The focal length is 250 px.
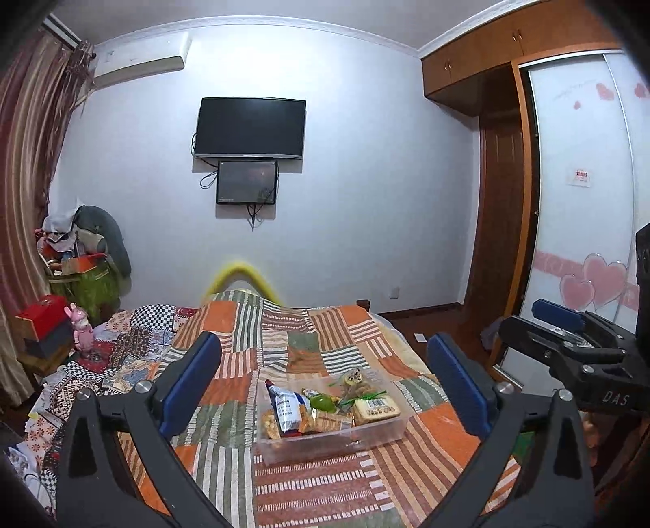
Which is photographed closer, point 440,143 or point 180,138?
point 180,138

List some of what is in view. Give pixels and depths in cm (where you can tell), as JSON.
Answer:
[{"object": "quilt-covered bed", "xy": [308, 483]}, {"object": "barcode", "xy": [374, 402], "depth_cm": 38.1}, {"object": "clear plastic box", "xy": [365, 440]}, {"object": "wardrobe", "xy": [581, 202]}, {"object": "pink toy", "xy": [81, 329]}, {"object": "red box", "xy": [42, 314]}]

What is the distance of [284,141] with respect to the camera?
149.6cm

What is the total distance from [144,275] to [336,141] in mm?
1723

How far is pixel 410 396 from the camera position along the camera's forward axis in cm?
46.0

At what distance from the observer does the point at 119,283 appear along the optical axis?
1.41 metres

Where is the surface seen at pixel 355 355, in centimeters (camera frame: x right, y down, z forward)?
(9.3, 29.4, 74.5)

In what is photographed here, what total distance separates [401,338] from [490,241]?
1732mm

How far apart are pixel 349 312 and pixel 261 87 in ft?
5.24

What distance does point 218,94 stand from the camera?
4.378 feet

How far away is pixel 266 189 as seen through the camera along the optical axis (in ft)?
5.05

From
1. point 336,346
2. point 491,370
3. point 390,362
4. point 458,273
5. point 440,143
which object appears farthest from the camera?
point 458,273

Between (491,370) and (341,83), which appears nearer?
(491,370)

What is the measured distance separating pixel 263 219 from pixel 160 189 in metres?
0.78

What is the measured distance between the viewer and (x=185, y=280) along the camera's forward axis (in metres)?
1.58

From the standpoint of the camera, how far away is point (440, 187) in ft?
6.53

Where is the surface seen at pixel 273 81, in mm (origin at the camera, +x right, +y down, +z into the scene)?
(-378, -1299, 1416)

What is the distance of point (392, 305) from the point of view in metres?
2.14
